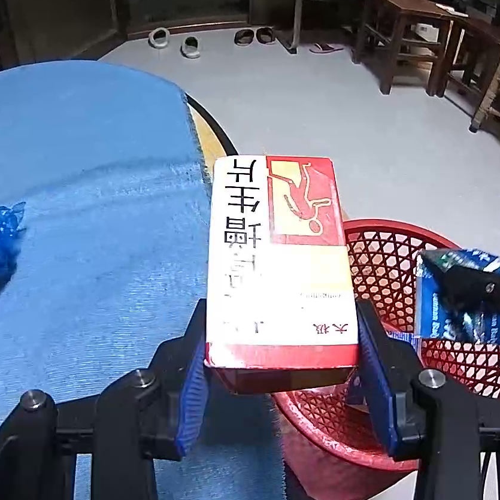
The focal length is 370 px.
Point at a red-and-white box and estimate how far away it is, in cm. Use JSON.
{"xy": [280, 313], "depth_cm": 10.2}
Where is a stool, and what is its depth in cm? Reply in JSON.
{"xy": [400, 8], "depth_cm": 147.3}
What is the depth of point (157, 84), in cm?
45.2
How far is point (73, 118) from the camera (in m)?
0.39
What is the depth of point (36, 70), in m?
0.50
